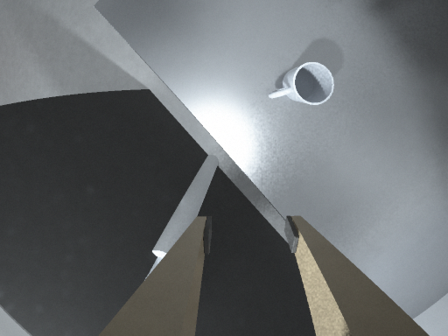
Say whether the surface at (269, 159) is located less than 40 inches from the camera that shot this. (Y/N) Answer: Y
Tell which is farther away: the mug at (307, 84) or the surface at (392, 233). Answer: The surface at (392, 233), it's more distant.
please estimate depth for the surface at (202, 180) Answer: The camera is 104.8 centimeters from the surface at (202, 180).
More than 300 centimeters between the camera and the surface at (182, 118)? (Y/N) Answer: N
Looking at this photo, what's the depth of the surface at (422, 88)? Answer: It's about 36.8 centimeters away.
